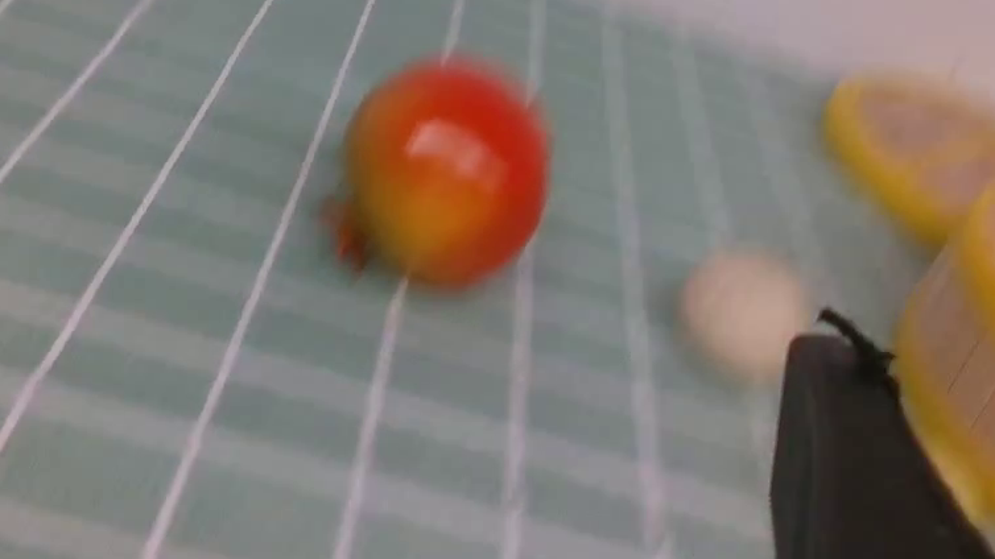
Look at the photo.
| the red fruit width | 0.07 meters |
| camera depth of the red fruit | 0.40 meters |
